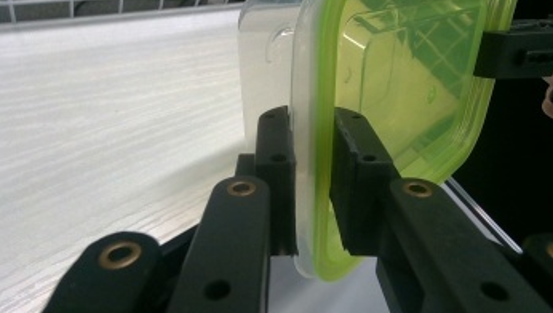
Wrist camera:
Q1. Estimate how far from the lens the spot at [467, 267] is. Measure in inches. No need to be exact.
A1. 2

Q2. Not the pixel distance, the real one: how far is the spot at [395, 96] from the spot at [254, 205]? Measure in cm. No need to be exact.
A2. 14

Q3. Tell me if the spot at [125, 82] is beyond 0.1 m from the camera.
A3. Yes.

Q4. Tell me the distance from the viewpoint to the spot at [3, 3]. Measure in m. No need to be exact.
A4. 0.16

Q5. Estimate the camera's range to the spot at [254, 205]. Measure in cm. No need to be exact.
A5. 7

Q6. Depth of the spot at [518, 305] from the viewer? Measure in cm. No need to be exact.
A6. 5

